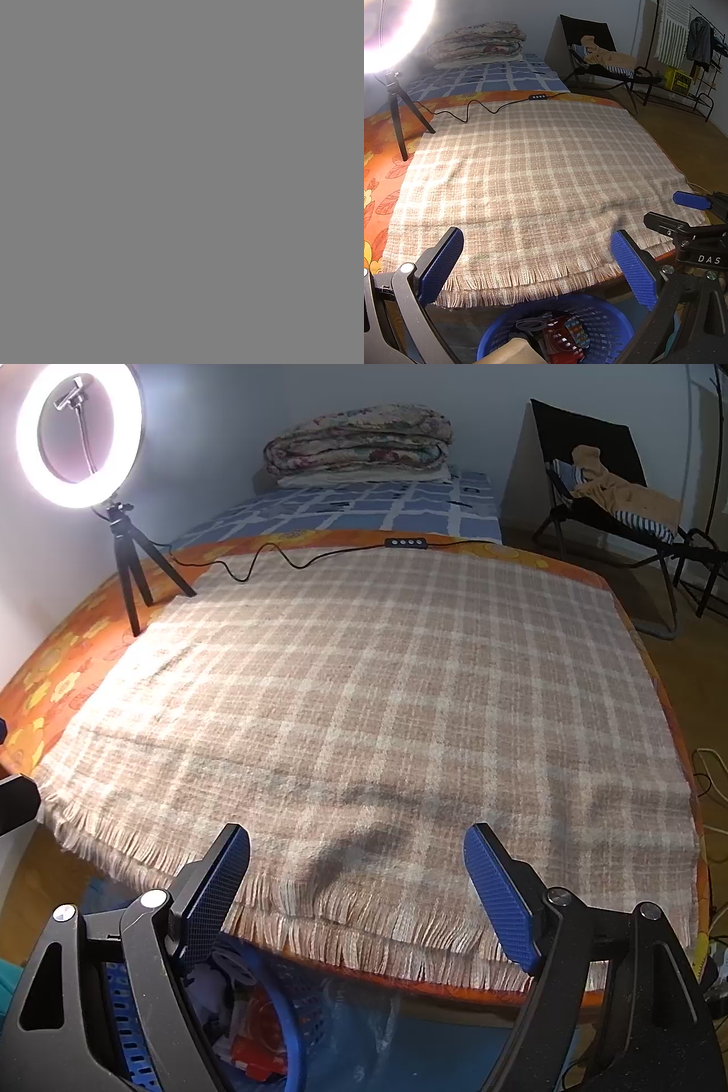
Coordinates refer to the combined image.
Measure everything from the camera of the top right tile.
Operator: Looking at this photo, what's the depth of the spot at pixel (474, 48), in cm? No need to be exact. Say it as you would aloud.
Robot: ninety-six centimetres
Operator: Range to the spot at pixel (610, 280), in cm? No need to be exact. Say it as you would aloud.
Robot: twenty-two centimetres
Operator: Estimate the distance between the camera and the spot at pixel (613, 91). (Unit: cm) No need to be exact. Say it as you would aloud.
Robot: one hundred seventy-four centimetres
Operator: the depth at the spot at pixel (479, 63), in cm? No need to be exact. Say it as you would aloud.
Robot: one hundred five centimetres
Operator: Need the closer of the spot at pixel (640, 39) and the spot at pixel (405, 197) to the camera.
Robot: the spot at pixel (405, 197)
